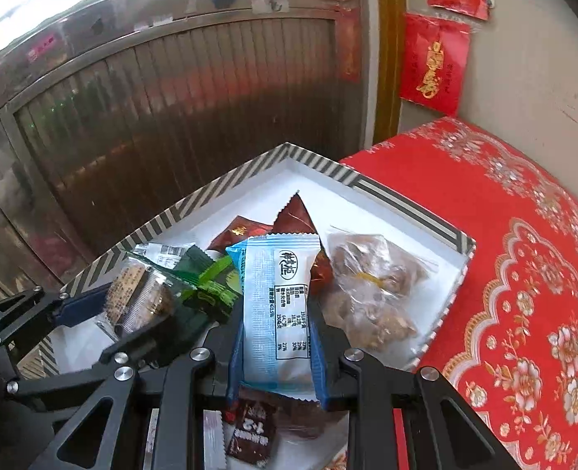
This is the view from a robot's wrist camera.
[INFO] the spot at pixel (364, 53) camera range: 0.498 meters
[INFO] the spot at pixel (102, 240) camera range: 0.363 meters
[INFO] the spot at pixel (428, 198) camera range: 0.264 meters
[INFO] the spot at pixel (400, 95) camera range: 0.580 meters
